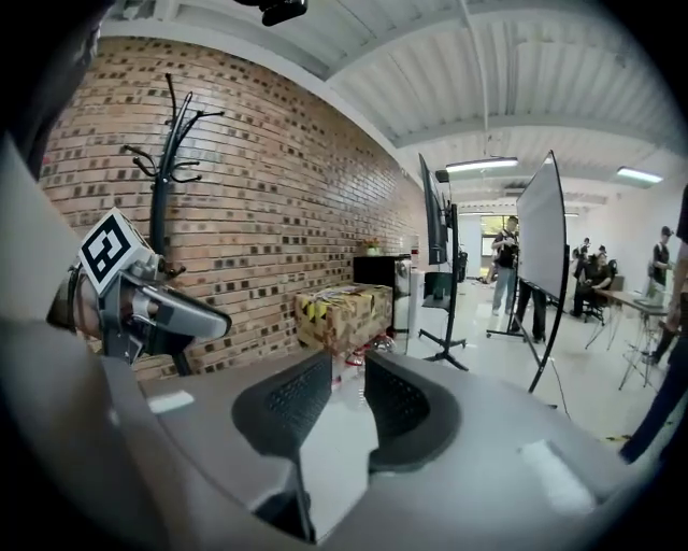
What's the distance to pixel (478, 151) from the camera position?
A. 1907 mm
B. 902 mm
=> A.
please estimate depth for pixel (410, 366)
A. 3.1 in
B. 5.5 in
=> A.
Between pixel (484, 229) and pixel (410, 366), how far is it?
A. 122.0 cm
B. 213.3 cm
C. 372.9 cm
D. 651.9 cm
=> D.
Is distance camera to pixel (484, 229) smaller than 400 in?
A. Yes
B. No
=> A.
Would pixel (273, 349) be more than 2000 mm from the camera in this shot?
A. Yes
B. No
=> B.
